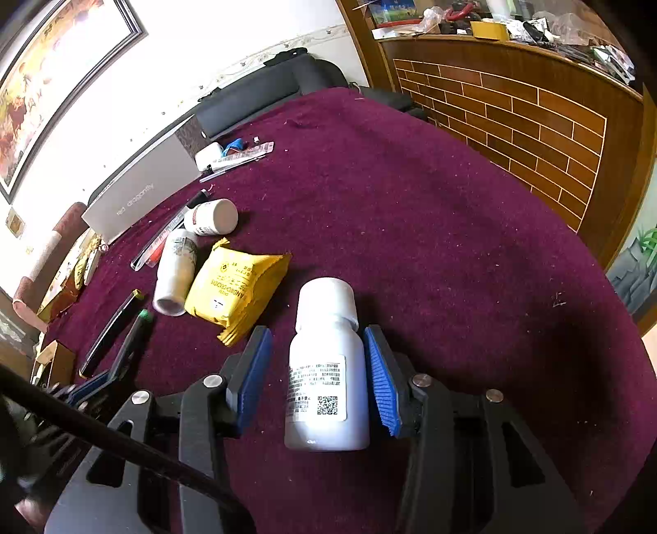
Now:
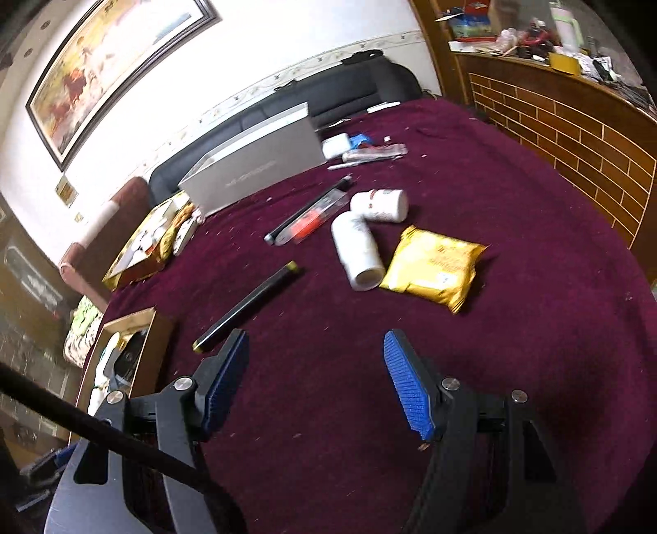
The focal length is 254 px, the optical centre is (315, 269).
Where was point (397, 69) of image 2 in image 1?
[321, 65]
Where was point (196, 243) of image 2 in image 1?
[99, 273]
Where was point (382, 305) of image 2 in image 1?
[185, 332]
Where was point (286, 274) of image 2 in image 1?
[131, 301]
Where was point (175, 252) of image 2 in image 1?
[85, 282]
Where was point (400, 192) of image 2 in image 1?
[219, 203]
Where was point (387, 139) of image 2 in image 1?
[256, 139]
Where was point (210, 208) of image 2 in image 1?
[110, 236]
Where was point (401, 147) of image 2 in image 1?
[269, 145]
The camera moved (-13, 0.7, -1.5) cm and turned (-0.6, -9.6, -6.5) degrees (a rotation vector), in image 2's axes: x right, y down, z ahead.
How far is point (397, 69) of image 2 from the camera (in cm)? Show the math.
Same point in image 1: (321, 65)
Lens distortion: too large to triangulate
Estimated depth ≈ 103.4 cm
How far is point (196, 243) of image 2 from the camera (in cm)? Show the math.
Same point in image 1: (99, 273)
Lens distortion: too large to triangulate
Estimated depth ≈ 43.9 cm
